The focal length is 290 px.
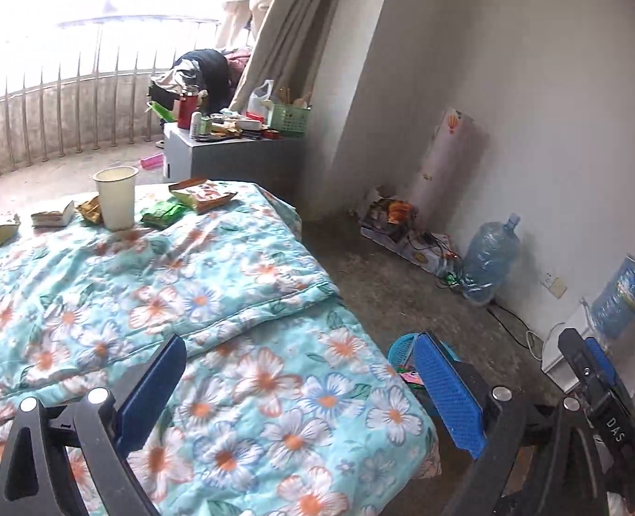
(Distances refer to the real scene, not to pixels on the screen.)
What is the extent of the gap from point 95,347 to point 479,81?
6.066 feet

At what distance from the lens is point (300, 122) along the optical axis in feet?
4.14

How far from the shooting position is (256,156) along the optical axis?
1159 millimetres

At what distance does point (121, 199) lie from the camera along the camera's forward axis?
342 millimetres

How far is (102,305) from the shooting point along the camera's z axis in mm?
263

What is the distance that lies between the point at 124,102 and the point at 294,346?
2286 mm

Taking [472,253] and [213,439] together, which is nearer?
[213,439]

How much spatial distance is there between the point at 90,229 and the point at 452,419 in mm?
481

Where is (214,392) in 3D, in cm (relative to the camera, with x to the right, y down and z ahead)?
(-10.2, 13.5, 25.0)

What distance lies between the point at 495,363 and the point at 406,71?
1.51 metres

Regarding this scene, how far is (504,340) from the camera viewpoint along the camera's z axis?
3.883 feet

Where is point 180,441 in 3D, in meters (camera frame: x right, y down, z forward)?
(-0.122, 0.168, 0.197)

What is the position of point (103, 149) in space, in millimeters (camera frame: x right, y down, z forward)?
(-1620, -834, 1615)

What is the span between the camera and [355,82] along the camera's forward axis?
3.673 feet

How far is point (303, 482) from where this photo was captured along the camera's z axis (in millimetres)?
201

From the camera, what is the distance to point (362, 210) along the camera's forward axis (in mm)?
1642

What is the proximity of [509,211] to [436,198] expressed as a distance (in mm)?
439

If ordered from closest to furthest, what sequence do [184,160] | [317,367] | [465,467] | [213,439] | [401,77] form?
1. [213,439]
2. [317,367]
3. [465,467]
4. [184,160]
5. [401,77]

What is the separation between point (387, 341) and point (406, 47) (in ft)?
4.59

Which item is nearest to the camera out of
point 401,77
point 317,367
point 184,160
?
point 317,367

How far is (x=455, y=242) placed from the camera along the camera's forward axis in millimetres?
1590

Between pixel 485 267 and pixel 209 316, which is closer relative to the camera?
pixel 209 316

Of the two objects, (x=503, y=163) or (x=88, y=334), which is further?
(x=503, y=163)
